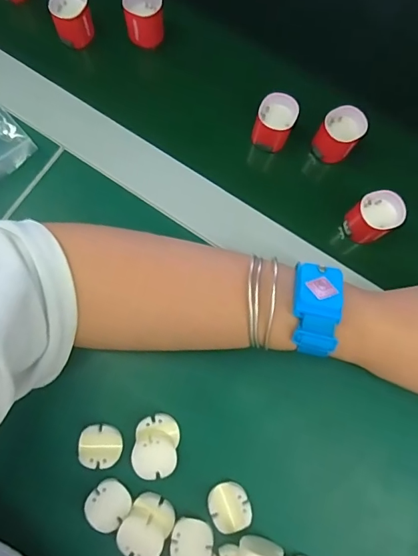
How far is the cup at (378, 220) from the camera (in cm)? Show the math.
Edge pixels: (343, 233), (402, 199)
Actual span ≈ 4.9 cm
Span in pixels = √((402 - 343)² + (233 - 199)²) = 68 px
Focal length ≈ 450 px
Distance from the camera = focal length × actual span / span in pixels = 450 × 4.9 / 68 = 32.4 cm
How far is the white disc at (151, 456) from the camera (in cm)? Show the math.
Edge pixels: (153, 433), (153, 481)
Actual span ≈ 3.1 cm
Span in pixels = 481 - 433 = 48 px
Distance from the camera = focal length × actual span / span in pixels = 450 × 3.1 / 48 = 29.1 cm
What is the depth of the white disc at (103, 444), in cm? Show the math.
Edge pixels: (100, 424), (100, 470)
Actual span ≈ 2.9 cm
Span in pixels = 470 - 424 = 46 px
Distance from the camera = focal length × actual span / span in pixels = 450 × 2.9 / 46 = 28.4 cm
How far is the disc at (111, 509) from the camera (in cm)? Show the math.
Edge pixels: (122, 484), (92, 528)
Actual span ≈ 3.3 cm
Span in pixels = √((122 - 92)² + (528 - 484)²) = 53 px
Distance from the camera = focal length × actual span / span in pixels = 450 × 3.3 / 53 = 28.0 cm
